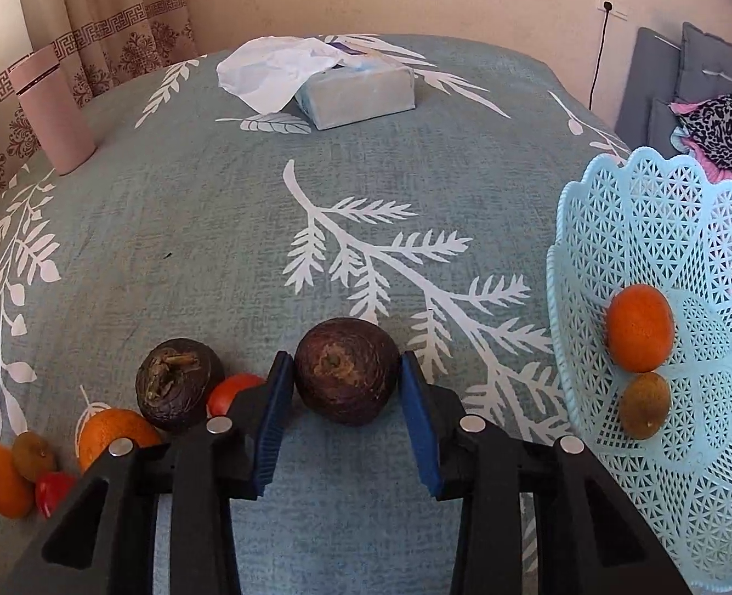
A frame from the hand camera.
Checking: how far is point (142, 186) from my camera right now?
I'd estimate 21.8 centimetres.
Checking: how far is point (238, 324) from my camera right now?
I'd estimate 15.0 centimetres.
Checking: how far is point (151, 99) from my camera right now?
I'd estimate 32.2 centimetres.
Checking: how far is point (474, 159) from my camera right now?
I'd estimate 21.6 centimetres.
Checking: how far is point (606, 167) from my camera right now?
I'd estimate 12.8 centimetres.
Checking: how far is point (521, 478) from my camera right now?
I'd estimate 6.8 centimetres.
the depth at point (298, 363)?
Depth: 11.8 centimetres.
